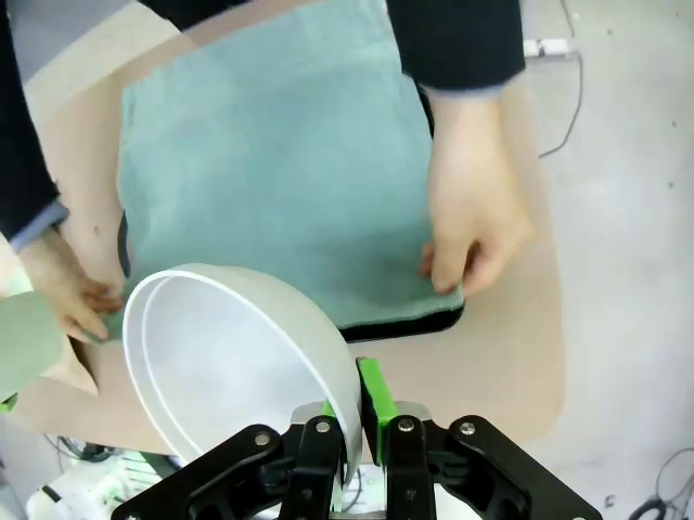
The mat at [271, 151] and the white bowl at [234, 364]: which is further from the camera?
the mat
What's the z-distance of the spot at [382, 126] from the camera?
15.4 inches
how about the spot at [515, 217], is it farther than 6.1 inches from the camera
yep
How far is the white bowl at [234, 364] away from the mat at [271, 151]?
11.9 inches
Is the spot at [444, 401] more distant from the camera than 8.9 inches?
yep
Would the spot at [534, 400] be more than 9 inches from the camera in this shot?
yep
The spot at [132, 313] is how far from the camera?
6.0 inches
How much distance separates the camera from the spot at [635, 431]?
46.2 inches
